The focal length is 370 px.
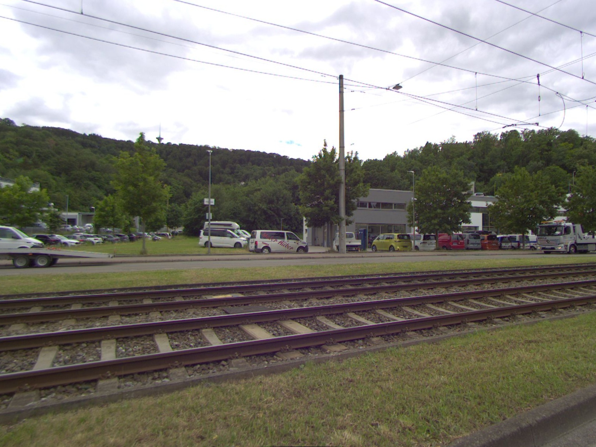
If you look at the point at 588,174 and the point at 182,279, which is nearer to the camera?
the point at 182,279

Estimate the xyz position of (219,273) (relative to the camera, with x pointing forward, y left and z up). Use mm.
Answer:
(10473, 2219, -1370)

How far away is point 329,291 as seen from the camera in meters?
8.53

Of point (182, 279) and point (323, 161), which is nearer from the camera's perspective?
point (182, 279)

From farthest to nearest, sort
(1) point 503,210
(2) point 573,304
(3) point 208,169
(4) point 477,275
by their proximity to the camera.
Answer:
(1) point 503,210 > (3) point 208,169 > (4) point 477,275 > (2) point 573,304

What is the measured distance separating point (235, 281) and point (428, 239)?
29555 millimetres

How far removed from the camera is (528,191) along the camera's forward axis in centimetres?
3529

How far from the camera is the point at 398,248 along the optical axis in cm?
2961

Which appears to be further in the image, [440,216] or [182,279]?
[440,216]

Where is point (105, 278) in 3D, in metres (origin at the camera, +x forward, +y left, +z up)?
(9.30, 4.83, -1.32)

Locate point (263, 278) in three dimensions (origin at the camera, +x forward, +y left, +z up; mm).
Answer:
(10218, 971, -1478)

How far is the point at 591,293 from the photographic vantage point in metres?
8.04

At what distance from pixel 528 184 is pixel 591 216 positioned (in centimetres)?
1054

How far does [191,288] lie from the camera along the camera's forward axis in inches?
338

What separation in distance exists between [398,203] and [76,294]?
47160 millimetres

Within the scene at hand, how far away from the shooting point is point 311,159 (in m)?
27.4

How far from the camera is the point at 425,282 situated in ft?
32.6

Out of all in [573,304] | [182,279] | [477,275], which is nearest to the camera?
[573,304]

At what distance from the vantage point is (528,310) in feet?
22.4

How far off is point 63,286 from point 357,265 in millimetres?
8708

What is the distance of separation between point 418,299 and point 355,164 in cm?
2213

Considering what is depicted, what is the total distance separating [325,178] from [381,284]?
18051mm

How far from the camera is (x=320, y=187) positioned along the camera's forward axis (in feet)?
90.8
